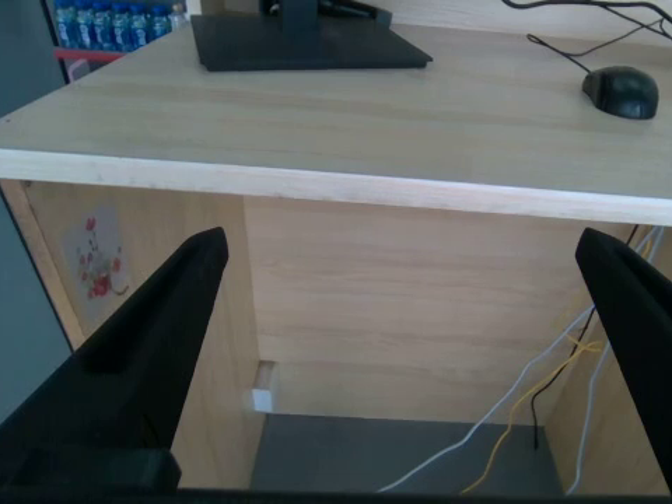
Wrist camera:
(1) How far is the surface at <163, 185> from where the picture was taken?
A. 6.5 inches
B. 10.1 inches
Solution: B. 10.1 inches
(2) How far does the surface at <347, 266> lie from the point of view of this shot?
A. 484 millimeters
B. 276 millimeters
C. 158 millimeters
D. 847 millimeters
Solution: D. 847 millimeters
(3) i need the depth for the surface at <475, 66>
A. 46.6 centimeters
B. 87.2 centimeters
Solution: A. 46.6 centimeters
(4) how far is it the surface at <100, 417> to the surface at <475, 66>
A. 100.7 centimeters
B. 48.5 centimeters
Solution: B. 48.5 centimeters
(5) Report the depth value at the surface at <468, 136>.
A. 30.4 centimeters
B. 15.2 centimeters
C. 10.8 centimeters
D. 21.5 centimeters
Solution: A. 30.4 centimeters
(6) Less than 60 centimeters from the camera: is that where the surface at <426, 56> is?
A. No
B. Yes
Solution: B. Yes
